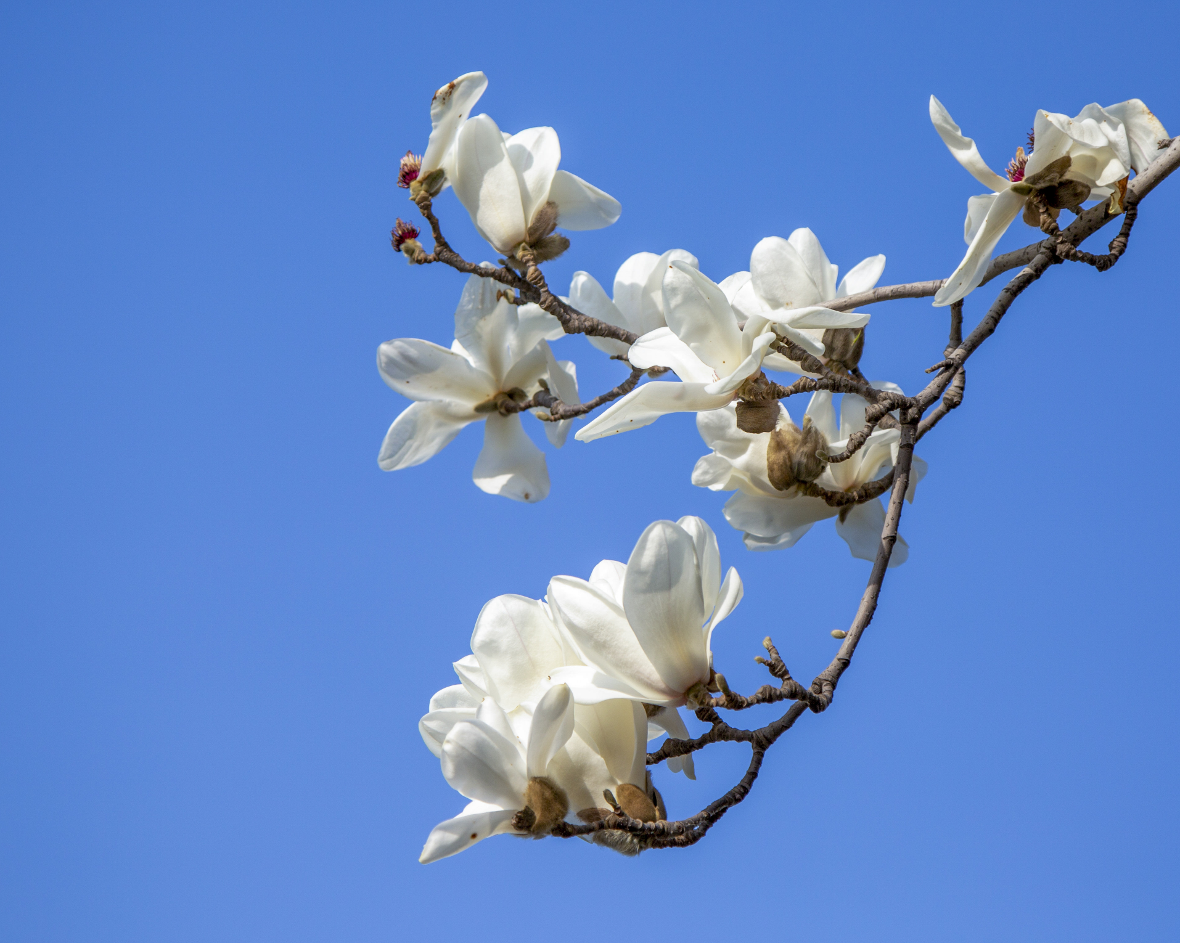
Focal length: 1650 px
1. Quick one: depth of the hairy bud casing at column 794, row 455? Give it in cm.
The depth is 80.7 centimeters.
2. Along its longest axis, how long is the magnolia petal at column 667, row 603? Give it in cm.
Roughly 6.9 centimeters.
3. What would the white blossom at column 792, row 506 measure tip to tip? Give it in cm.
Looks like 11.1 centimeters.
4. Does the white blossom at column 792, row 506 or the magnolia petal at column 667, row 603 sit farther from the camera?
I'd go with the white blossom.
